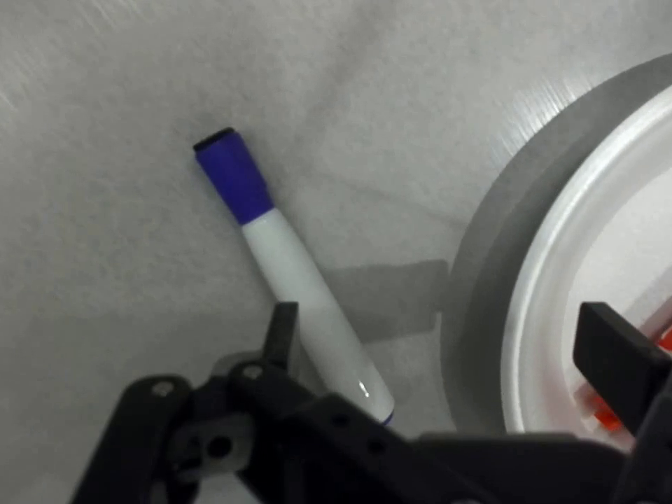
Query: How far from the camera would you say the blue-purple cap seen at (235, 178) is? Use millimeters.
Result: 178 millimeters
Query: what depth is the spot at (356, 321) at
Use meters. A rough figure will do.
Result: 0.21 meters
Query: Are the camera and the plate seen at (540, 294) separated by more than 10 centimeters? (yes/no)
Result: yes
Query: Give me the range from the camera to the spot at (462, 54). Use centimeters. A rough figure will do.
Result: 19 centimeters
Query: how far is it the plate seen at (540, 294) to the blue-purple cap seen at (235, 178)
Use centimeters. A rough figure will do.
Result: 12 centimeters
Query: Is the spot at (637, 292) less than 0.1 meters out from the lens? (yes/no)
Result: no
